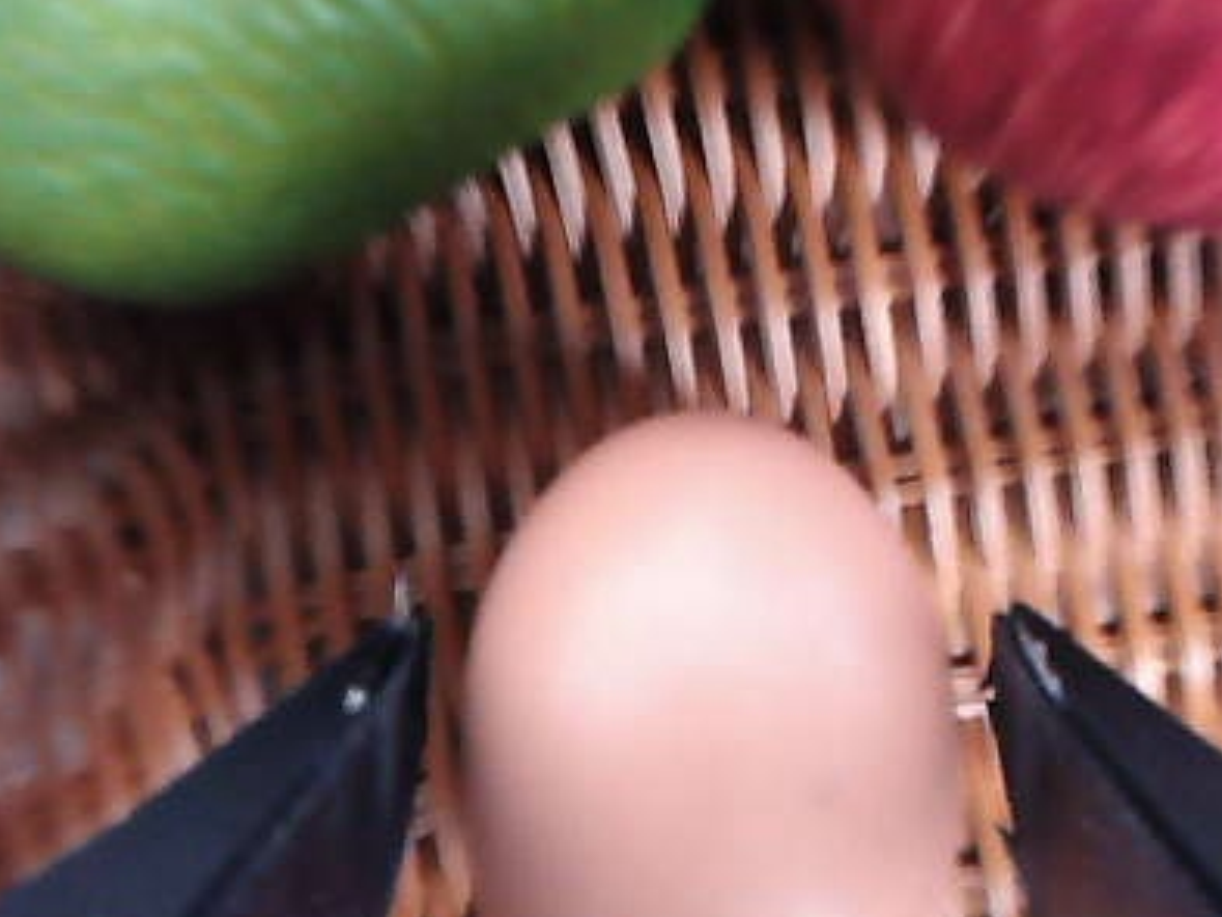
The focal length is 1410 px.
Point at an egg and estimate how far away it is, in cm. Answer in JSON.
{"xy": [716, 738], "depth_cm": 11.0}
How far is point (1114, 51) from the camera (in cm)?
8.8
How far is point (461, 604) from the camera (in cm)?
14.7
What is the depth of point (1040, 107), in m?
0.097
